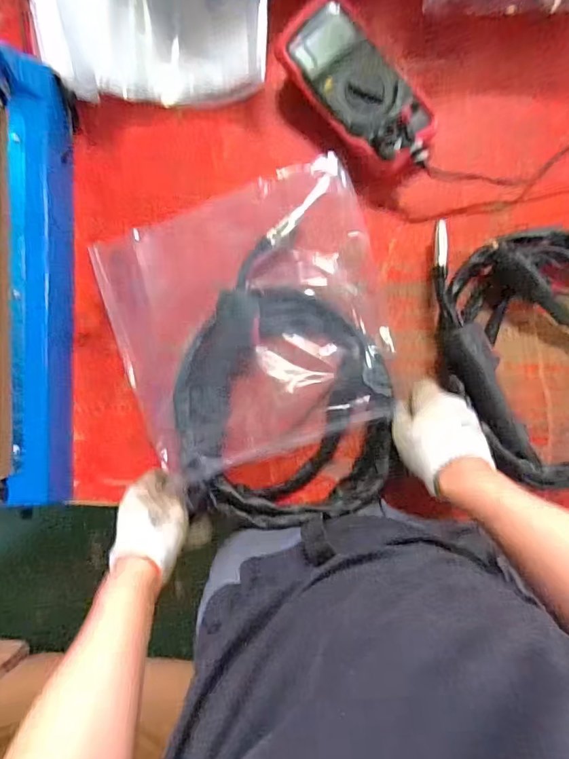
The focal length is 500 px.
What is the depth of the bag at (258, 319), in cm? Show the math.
Edges: (123, 367), (376, 280)
True span ≈ 32.2 cm
Span in pixels = √((376 - 123)² + (367 - 280)²) = 268 px
Depth = focal length × true span / span in pixels = 500 × 32.2 / 268 = 60.1 cm
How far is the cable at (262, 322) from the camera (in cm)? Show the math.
Edges: (318, 185), (316, 517)
True span ≈ 38.5 cm
Span in pixels = √((318 - 316)² + (517 - 185)²) = 332 px
Depth = focal length × true span / span in pixels = 500 × 38.5 / 332 = 58.0 cm
